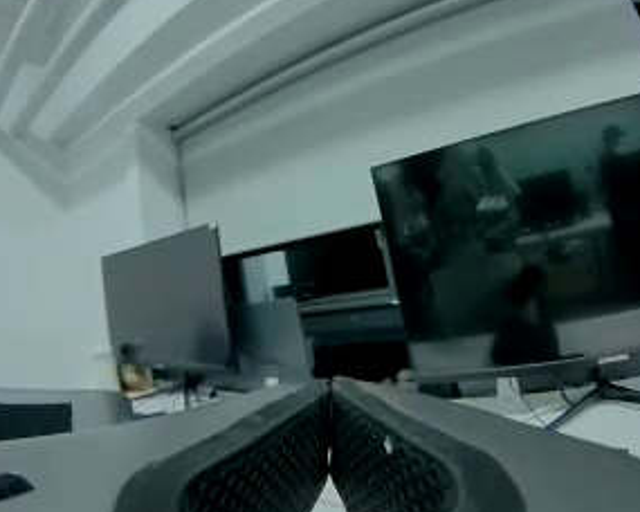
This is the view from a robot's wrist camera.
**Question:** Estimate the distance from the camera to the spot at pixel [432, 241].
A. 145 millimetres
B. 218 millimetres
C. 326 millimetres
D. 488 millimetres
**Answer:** D

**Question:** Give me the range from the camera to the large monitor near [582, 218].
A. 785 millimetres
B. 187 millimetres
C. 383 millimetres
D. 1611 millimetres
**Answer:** C

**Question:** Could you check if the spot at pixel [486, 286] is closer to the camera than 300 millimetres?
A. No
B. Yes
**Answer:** A

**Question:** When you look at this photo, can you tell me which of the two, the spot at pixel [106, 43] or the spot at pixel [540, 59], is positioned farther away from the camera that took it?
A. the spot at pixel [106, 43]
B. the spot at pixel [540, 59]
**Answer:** A

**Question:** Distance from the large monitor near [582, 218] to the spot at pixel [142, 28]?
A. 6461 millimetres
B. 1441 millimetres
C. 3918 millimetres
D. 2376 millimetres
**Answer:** B

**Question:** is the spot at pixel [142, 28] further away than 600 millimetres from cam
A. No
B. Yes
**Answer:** B

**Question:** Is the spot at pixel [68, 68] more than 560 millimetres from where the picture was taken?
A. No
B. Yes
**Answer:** B

